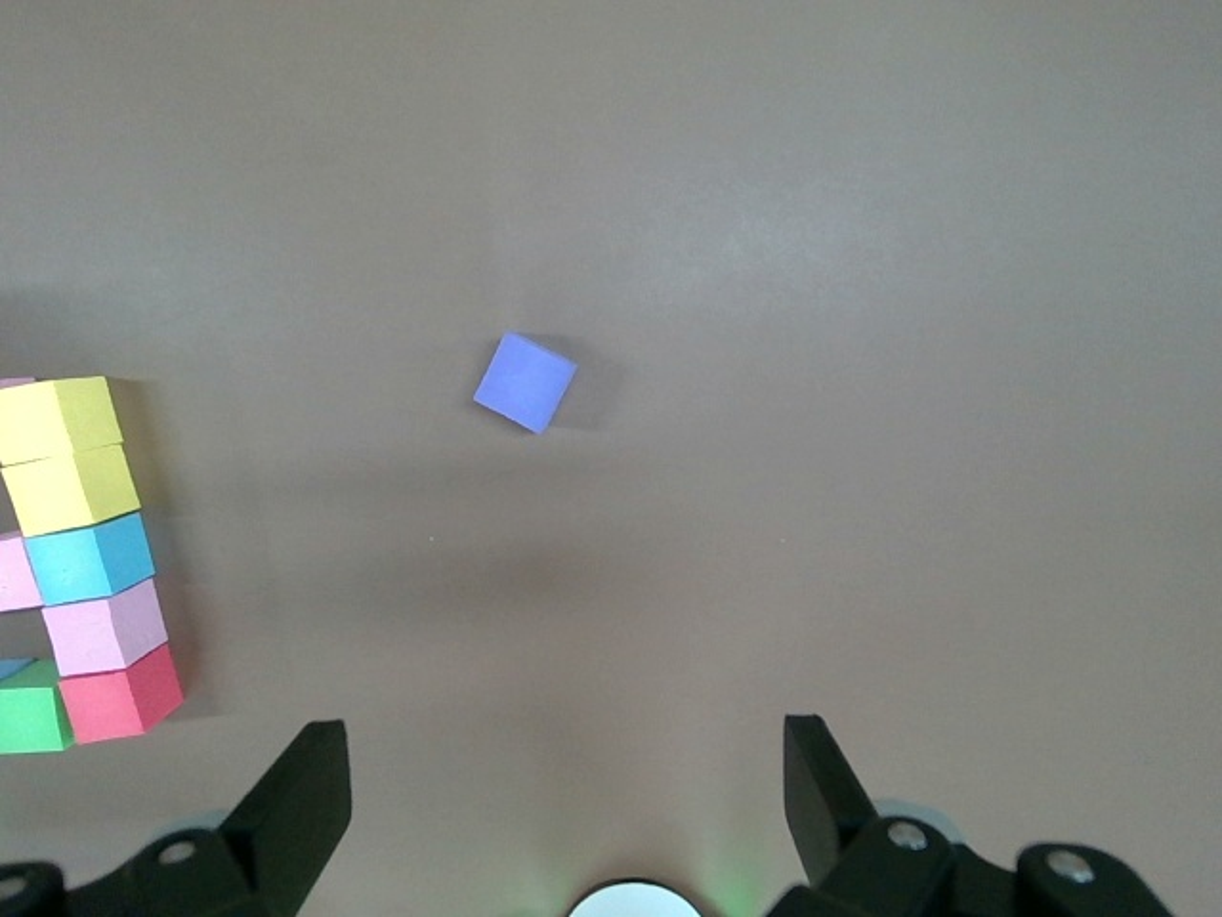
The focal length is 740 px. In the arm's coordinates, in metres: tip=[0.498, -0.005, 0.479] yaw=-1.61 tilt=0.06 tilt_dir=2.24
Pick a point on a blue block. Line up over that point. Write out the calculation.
Blue block: at (524, 386)
Where the gripper would land: (624, 442)
Gap right in the image ≈ -0.076 m
Gap up in the image ≈ 0.053 m
Image right, in the arm's axes = (cos(yaw), sin(yaw)) = (cos(-1.61), sin(-1.61)) = (-0.039, -0.999)
Image up, in the arm's axes = (-sin(yaw), cos(yaw)) = (0.999, -0.039)
Move = gap right * image right + gap up * image up = -0.076 * (-0.039, -0.999) + 0.053 * (0.999, -0.039) = (0.056, 0.074) m
Target = tip + move = (0.498, -0.005) + (0.056, 0.074) = (0.554, 0.069) m
Length of the move = sqrt(0.056^2 + 0.074^2) = 0.093 m
Lined up already (within 0.02 m)? 0.093 >= 0.02, so no
